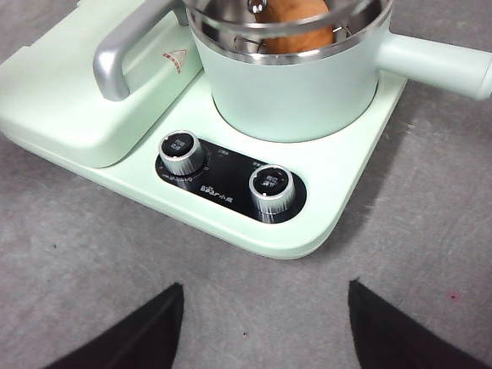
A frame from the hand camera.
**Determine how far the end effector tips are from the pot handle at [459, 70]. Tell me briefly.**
From the end effector fingertips to the pot handle at [459, 70] it is 22.8 cm.

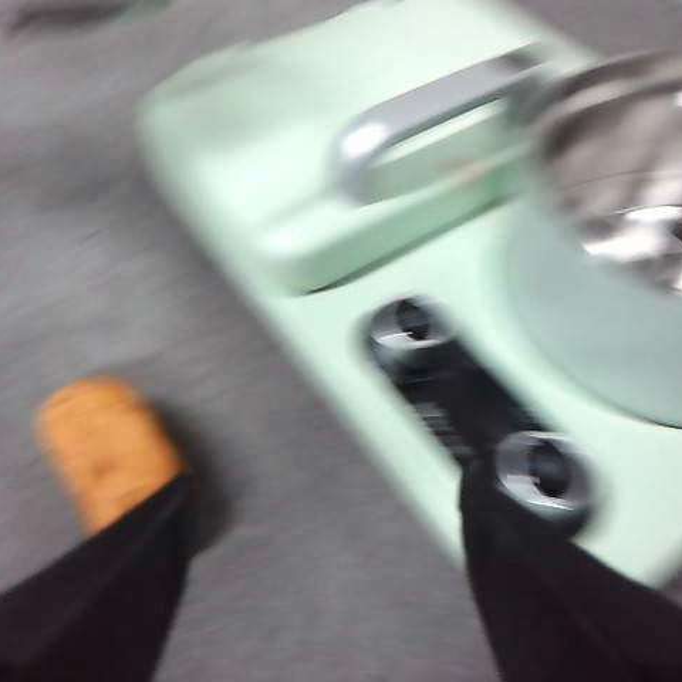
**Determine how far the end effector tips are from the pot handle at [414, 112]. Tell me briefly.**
From the end effector fingertips to the pot handle at [414, 112] it is 22.8 cm.

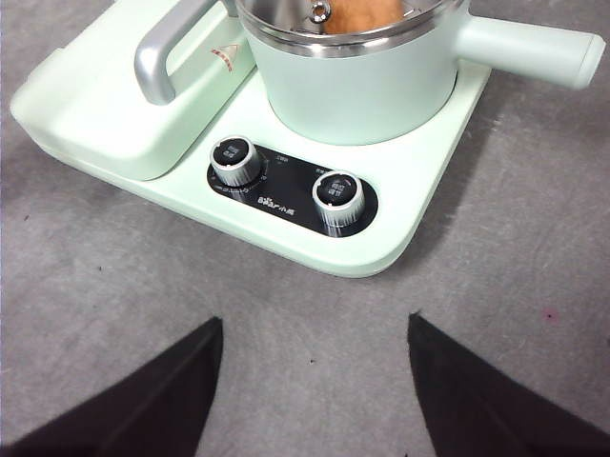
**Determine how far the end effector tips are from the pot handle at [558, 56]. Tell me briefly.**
From the end effector fingertips to the pot handle at [558, 56] it is 23.3 cm.

